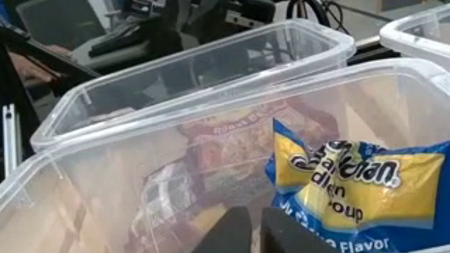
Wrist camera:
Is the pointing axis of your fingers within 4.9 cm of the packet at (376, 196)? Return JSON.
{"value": false}
